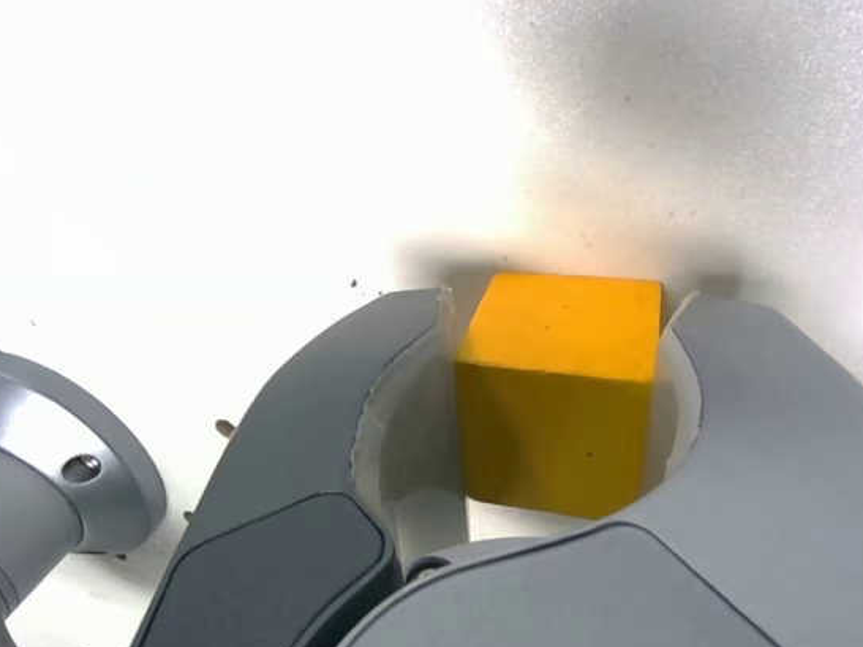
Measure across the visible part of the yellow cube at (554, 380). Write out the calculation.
Actual size ≈ 5.5 cm
Edges: (541, 509), (565, 275)
Apparent size = sqrt((565 - 541)^2 + (509 - 275)^2) = 235 px
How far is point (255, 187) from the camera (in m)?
0.160
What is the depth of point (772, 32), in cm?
11.1
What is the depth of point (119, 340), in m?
0.210
